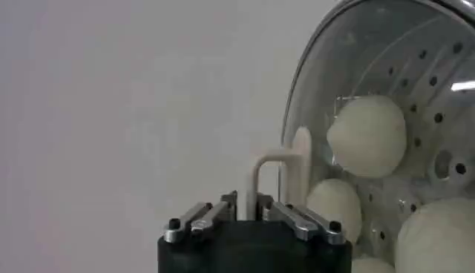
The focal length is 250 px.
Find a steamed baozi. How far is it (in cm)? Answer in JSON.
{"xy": [367, 136], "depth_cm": 20.7}
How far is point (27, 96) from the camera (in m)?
0.488
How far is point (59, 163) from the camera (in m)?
0.513
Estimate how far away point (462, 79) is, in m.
0.157
